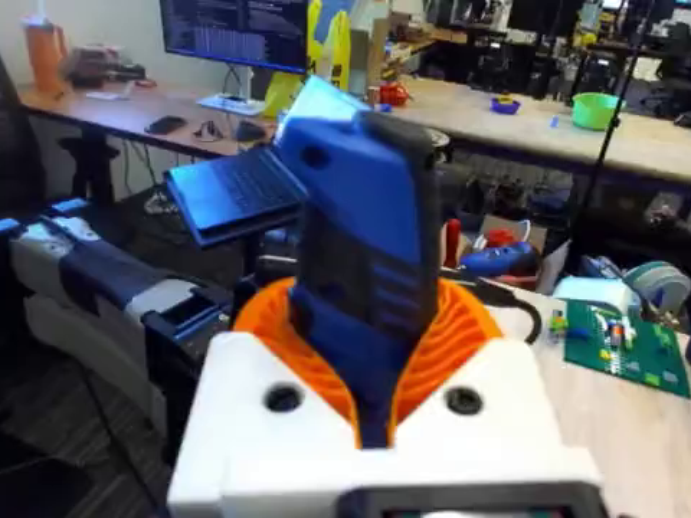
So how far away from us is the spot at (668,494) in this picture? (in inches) I'd say 21.5 inches.
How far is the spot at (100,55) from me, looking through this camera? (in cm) 221.7 centimetres from the camera.
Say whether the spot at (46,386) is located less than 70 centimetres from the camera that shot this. no
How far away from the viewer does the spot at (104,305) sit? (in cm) 43.6 centimetres from the camera.
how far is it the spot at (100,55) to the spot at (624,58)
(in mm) About 2881 millimetres, straight-line.
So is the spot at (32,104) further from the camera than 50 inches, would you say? yes
